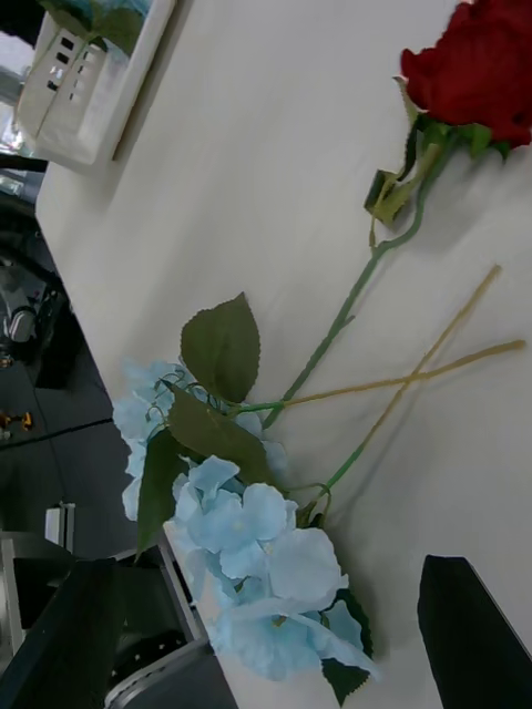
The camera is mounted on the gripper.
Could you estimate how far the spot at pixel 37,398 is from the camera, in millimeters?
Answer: About 3031 mm from the camera.
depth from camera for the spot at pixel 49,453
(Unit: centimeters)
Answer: The depth is 273.2 cm.
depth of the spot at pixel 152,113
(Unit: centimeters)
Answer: 63.5 cm or so.
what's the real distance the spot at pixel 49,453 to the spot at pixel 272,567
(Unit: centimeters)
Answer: That's roughly 289.0 cm.
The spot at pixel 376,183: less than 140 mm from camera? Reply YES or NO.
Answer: NO
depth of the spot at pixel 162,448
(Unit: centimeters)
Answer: Maybe 29.3 cm.
